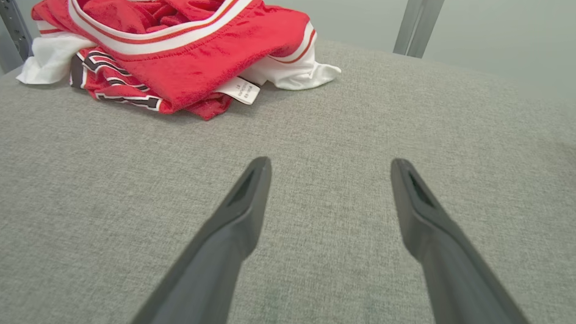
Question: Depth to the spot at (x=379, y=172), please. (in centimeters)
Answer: 20.9

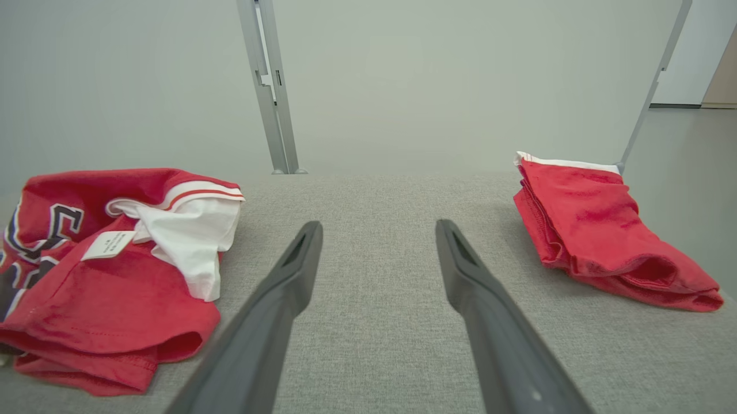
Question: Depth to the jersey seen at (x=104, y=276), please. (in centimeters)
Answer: 20.1

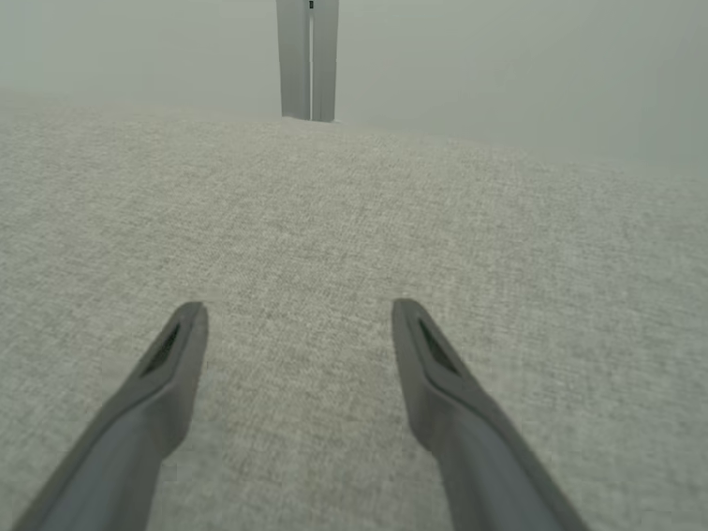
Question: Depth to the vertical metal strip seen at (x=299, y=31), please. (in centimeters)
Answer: 56.0

